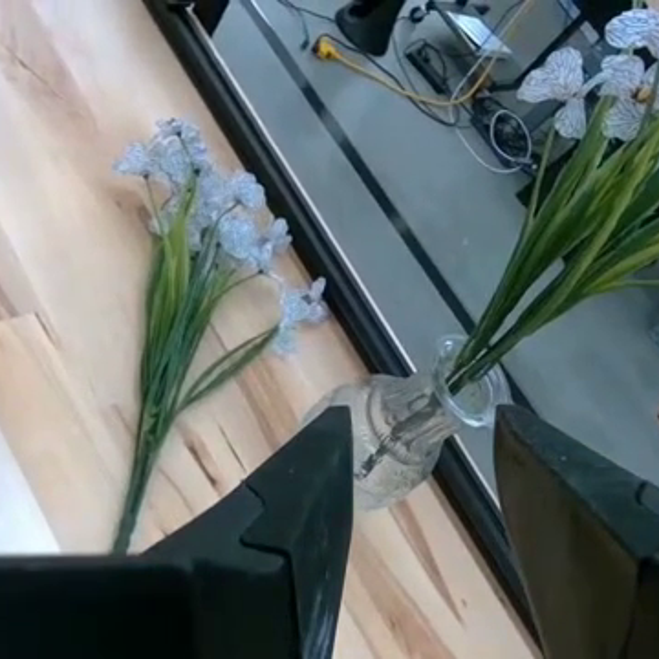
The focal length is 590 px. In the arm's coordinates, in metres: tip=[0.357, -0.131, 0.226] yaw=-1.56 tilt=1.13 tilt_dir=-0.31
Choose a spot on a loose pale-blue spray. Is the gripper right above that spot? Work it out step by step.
Loose pale-blue spray: at (205, 220)
Where the gripper would land: (111, 640)
Gap right in the image ≈ -0.013 m, after correcting for the viewing angle (in raw pixels, the point is right of the landing spot)
Gap up in the image ≈ 0.233 m
Image right, in the arm's axes = (cos(yaw), sin(yaw)) = (cos(-1.56), sin(-1.56)) = (0.011, -1.000)
Image up, in the arm's axes = (-sin(yaw), cos(yaw)) = (1.000, 0.011)
Move = gap right × image right + gap up × image up = -0.013 × (0.011, -1.000) + 0.233 × (1.000, 0.011) = (0.233, 0.016) m
Goal = tip + move = (0.357, -0.131) + (0.233, 0.016) = (0.590, -0.115) m
Distance to move = √(0.233² + 0.016²) = 0.234 m
Lined up (within 0.02 m)? 0.234 ≥ 0.02, so no
